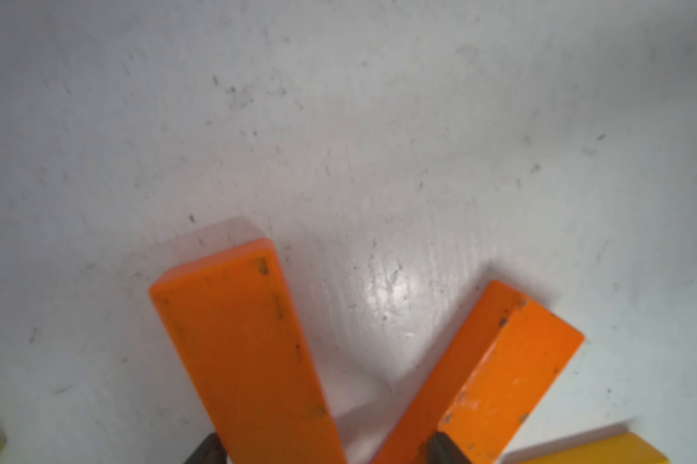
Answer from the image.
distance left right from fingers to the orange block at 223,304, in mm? 19mm left to line up with the orange block at 223,304.
